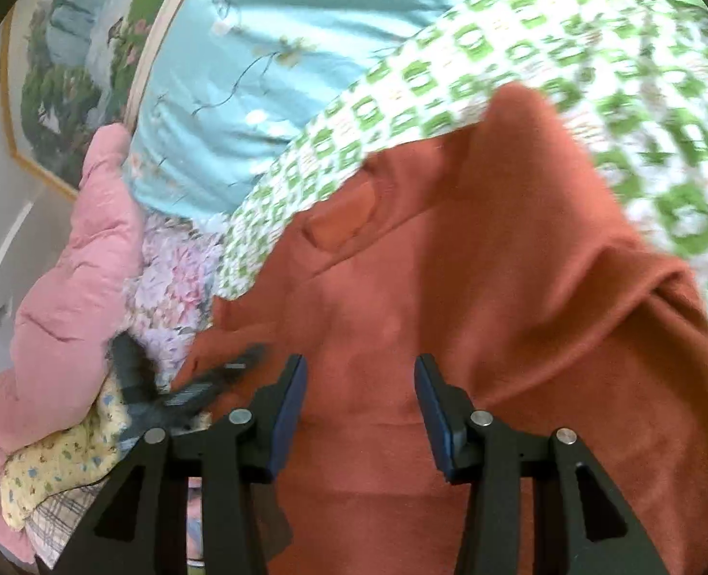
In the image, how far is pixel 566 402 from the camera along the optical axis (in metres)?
0.102

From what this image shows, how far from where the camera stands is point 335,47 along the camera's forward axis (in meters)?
0.297

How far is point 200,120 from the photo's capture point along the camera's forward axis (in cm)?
39.6

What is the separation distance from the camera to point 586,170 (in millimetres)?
121

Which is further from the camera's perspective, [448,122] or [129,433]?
[448,122]

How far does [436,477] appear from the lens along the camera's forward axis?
0.137 m

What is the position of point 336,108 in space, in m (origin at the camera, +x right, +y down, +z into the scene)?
(-0.025, -0.240, 0.346)

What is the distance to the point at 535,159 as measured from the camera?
14.7 centimetres

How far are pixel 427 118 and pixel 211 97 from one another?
33.9 cm

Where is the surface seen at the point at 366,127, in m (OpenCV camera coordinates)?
(0.015, -0.199, 0.333)

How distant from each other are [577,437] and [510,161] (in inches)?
6.77

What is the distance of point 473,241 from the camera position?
0.188 meters

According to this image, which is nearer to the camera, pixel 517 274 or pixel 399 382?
pixel 517 274

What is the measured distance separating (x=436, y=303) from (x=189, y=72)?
0.485 metres

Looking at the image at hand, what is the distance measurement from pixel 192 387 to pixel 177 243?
1.768ft

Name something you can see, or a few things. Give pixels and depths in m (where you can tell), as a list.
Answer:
- pink padded blanket [73, 276]
- light blue floral quilt [247, 93]: 0.361 m
- yellow printed garment [59, 464]

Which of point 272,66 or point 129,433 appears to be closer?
point 129,433

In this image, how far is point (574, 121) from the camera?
145 millimetres
